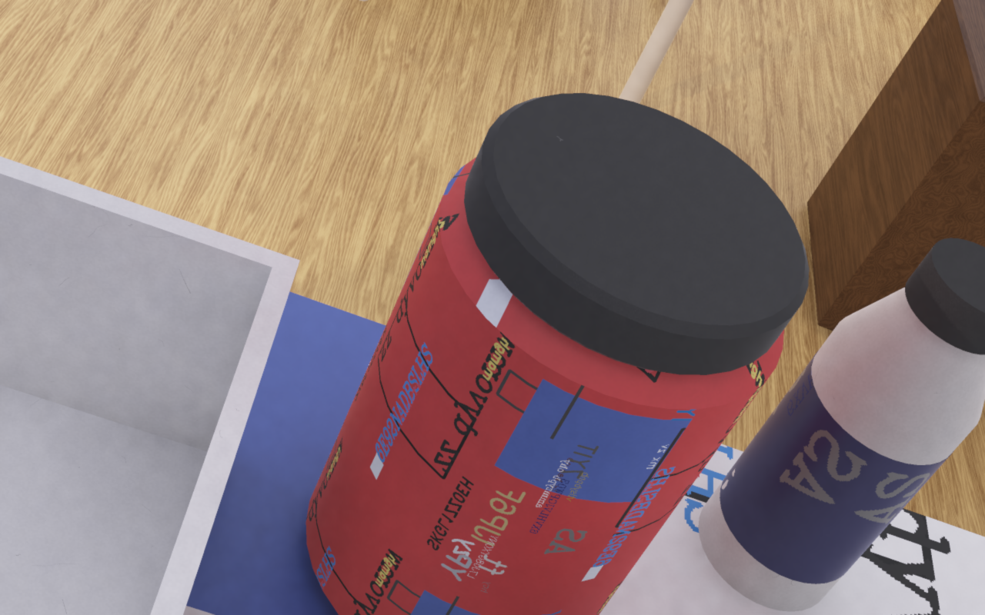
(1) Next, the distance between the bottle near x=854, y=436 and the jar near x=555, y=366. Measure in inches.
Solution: 5.0
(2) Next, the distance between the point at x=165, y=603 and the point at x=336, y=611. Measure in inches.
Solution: 4.0
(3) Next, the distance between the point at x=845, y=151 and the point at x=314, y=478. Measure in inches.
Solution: 59.8
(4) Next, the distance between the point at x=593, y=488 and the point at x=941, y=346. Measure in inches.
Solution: 4.5
